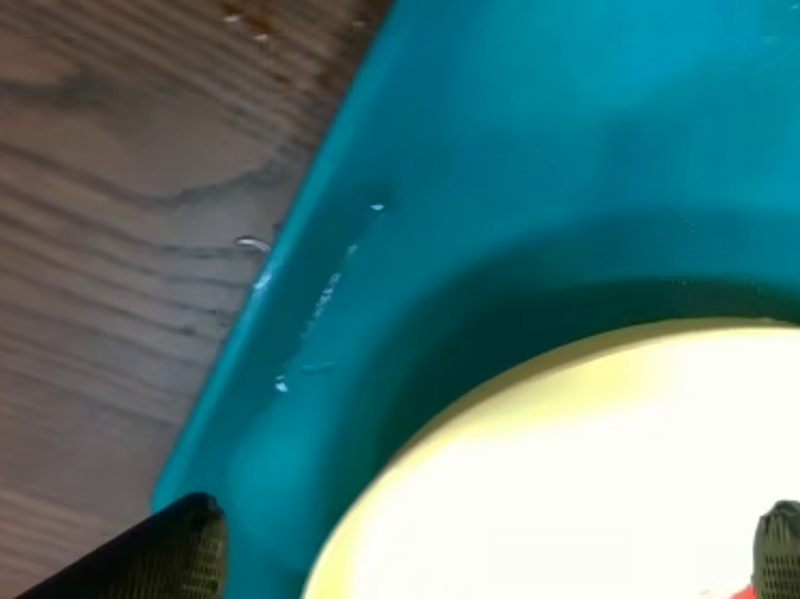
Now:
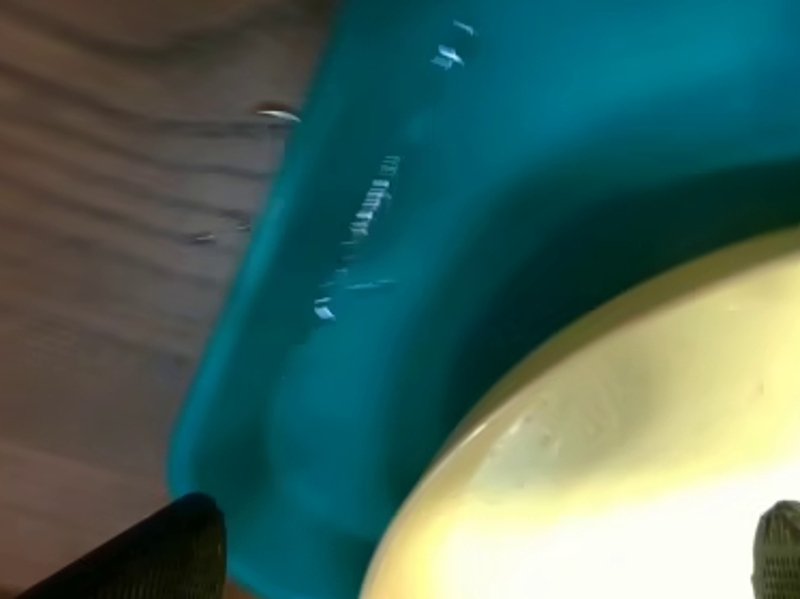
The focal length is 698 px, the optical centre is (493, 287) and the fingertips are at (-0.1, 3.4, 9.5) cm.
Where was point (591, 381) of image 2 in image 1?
[481, 434]
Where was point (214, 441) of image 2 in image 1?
[190, 487]
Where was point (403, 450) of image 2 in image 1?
[337, 497]
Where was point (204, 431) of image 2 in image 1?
[182, 479]
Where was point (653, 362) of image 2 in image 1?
[522, 426]
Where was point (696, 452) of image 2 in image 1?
[547, 503]
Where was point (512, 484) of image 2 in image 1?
[419, 522]
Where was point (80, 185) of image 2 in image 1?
[100, 289]
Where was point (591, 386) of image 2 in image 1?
[481, 438]
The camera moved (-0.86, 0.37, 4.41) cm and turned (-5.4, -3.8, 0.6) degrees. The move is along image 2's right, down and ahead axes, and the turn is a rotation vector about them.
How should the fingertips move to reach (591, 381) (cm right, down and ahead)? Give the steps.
Same point in image 1: (481, 434)
Lens distortion: small
Without the rotation = (481, 434) rotated by (5.4, 3.8, -0.6) degrees = (528, 366)
Parallax in x = 528 - 591 = -63 px
Pixels from centre = 528 - 493 = 35 px
Depth = (focal length · move right - pixels from centre · move ahead) / parallax = (698 · (-0.86) - 35 · 4.41) / (-63) = (-600.28 - 154.35) / (-63) = -754.63 / (-63) = 12.0 cm
Right of the camera = (x - centre x) · depth / focal length = (591 - 493) · 12.0 / 698 = 1.7 cm
Down from the camera = (y - centre y) · depth / focal length = (381 - 287) · 12.0 / 698 = 1.6 cm
Offset = (right, down, depth) - fingertips = (1.7, 1.6, 12.0) - (-0.1, 3.4, 9.5) = (1.8, -1.8, 2.5) cm
Between the fingers? no
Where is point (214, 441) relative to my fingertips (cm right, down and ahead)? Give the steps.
Same point in image 1: (190, 487)
Lens distortion: small
Without the rotation = (190, 487) rotated by (5.4, 3.8, -0.6) degrees = (251, 416)
Parallax in x = 251 - 214 = 37 px
Pixels from centre = 251 - 493 = -242 px
Depth = (focal length · move right - pixels from centre · move ahead) / parallax = (698 · (-0.86) - (-242) · 4.41) / 37 = (-600.28 - (-1067.22)) / 37 = 466.94 / 37 = 12.6 cm
Right of the camera = (x - centre x) · depth / focal length = (214 - 493) · 12.6 / 698 = -5.0 cm
Down from the camera = (y - centre y) · depth / focal length = (441 - 287) · 12.6 / 698 = 2.8 cm
Offset = (right, down, depth) - fingertips = (-5.0, 2.8, 12.6) - (-0.1, 3.4, 9.5) = (-4.9, -0.6, 3.1) cm
Between the fingers? no
